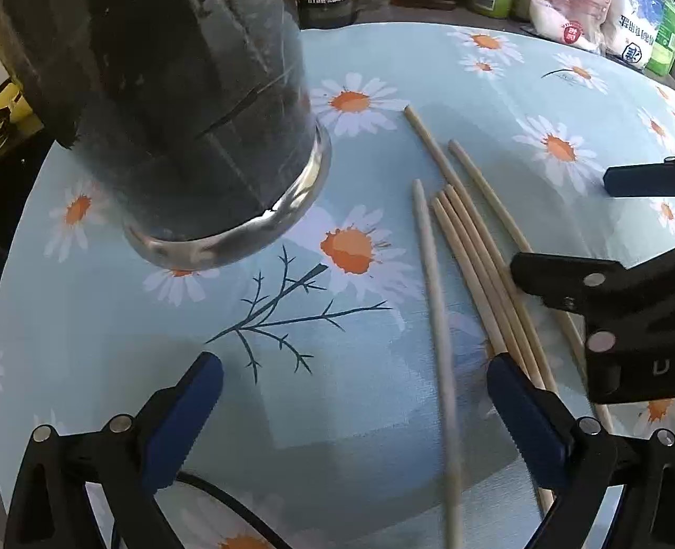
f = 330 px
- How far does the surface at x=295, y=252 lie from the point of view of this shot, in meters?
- approximately 0.136 meters
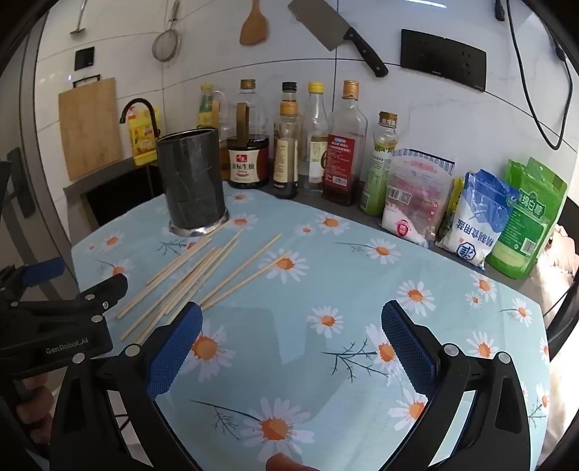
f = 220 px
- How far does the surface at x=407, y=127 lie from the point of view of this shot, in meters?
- approximately 0.349 meters
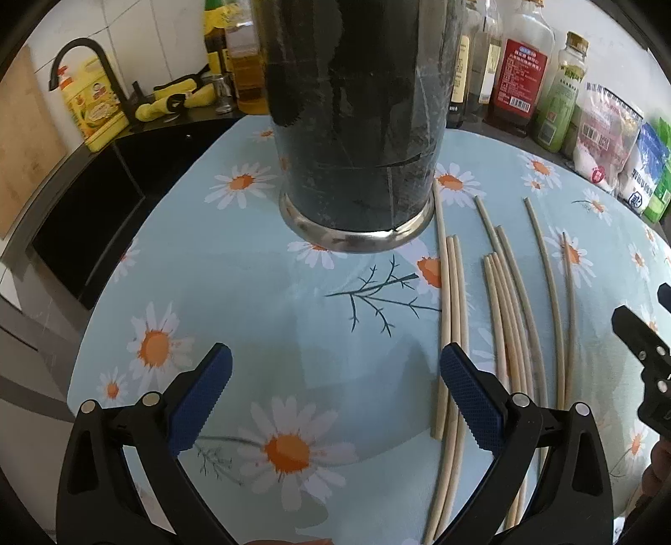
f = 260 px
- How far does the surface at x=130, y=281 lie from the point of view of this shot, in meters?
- approximately 0.162 meters
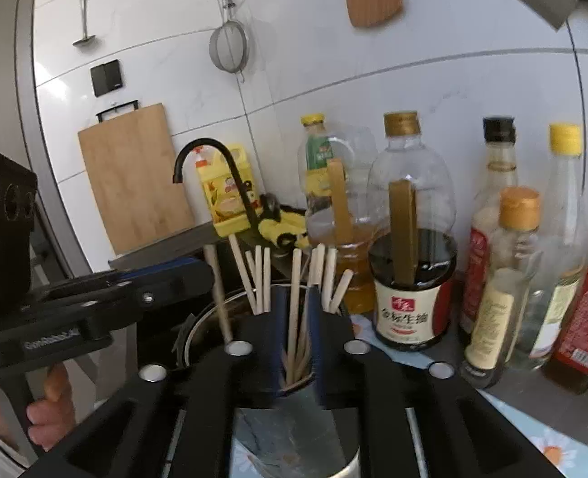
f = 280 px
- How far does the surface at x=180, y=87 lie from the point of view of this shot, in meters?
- approximately 0.653 meters
